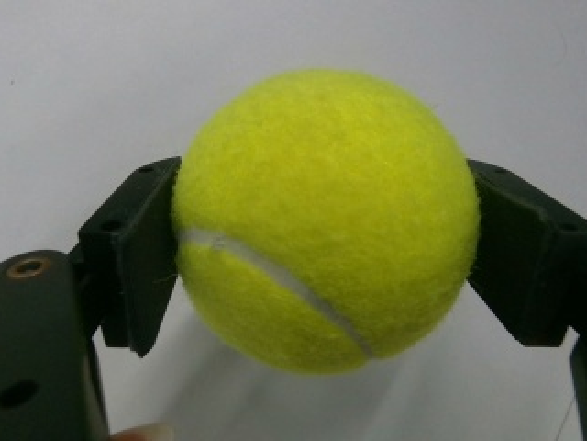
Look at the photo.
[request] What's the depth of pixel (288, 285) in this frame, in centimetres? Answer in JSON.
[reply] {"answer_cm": 7.5}
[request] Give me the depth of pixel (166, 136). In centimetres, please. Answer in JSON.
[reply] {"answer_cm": 16.9}
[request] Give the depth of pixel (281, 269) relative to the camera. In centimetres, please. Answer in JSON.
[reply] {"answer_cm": 7.4}
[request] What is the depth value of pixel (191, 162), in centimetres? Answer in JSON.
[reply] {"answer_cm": 8.7}
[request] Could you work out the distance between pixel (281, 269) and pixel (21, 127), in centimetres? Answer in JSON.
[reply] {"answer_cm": 15.0}
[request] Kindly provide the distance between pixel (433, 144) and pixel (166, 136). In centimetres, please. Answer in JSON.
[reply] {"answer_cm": 12.2}
